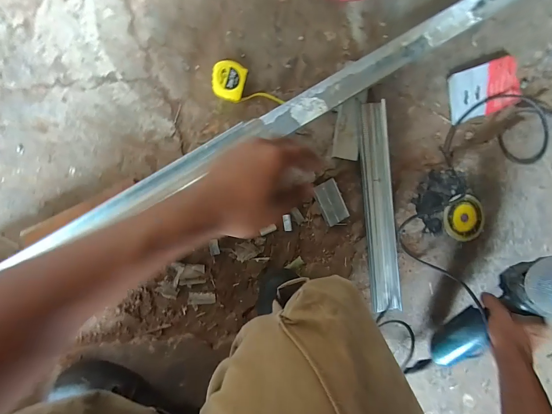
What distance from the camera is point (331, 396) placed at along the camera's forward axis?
132 millimetres

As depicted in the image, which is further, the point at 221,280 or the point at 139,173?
the point at 221,280

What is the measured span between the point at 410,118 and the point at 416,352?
0.479 meters

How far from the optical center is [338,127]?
21.28 inches

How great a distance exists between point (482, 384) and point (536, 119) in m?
0.587

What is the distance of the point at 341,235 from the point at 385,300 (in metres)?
0.154

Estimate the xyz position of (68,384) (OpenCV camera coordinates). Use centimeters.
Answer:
(-33.3, 28.4, 44.1)

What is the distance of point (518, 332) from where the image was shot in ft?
1.378

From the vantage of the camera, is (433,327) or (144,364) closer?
(144,364)

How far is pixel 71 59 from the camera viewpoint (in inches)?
18.90

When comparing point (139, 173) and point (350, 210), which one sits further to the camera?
point (350, 210)

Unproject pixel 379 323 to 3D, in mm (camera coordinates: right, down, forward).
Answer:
(208, 234, 552)

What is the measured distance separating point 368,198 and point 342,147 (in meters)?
0.113

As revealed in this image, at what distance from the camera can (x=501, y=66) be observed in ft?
1.864

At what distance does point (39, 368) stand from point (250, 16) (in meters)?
0.597

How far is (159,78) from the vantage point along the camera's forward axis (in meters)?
0.513

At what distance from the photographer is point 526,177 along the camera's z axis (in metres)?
0.593

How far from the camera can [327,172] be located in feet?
1.846

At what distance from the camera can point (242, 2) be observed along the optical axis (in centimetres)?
52.7

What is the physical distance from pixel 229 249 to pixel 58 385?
1.117 feet

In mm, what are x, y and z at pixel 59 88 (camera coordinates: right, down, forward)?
(-374, -205, 477)
